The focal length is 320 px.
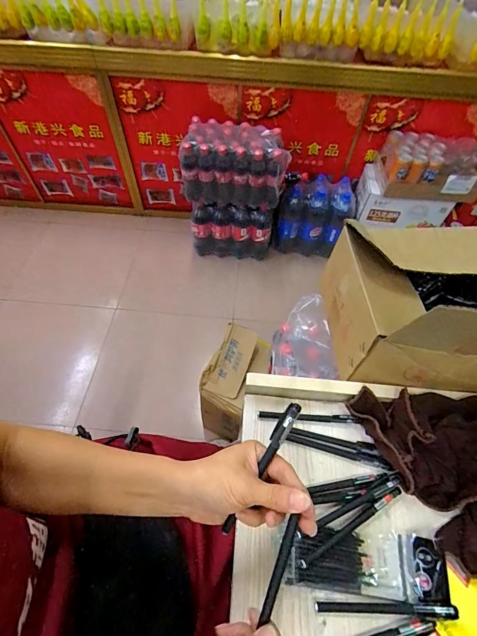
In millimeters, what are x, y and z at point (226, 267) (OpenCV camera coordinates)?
(-52, -226, 1456)

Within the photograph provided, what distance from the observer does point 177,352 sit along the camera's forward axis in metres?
1.340

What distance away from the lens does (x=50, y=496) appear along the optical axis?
30.5cm

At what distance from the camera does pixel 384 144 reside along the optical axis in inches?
47.76

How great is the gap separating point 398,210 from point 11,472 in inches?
53.88

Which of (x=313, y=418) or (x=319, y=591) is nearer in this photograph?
(x=319, y=591)

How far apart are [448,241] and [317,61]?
877 mm

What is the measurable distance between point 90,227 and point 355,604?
165.0cm

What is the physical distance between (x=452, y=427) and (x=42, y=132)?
5.093 ft

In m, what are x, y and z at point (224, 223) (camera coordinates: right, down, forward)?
(-0.059, -0.388, 1.325)

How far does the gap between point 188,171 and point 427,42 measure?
2.666ft

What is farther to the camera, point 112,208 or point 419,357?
point 112,208

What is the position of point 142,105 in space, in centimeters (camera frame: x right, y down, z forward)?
(-34.4, -76.3, 116.4)

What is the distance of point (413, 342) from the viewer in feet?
1.205

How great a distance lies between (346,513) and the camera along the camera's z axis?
1.219ft

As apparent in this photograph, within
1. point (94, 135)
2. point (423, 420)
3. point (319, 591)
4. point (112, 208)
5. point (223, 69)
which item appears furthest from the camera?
point (112, 208)

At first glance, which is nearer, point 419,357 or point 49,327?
point 419,357

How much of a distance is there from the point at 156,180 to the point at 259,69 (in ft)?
2.022

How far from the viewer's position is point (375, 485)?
1.266 ft

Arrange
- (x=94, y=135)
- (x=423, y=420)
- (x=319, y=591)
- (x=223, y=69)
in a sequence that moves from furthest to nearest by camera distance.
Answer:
1. (x=94, y=135)
2. (x=223, y=69)
3. (x=423, y=420)
4. (x=319, y=591)

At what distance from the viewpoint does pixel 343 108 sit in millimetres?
1138

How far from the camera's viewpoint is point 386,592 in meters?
0.338

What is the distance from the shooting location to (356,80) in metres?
1.068
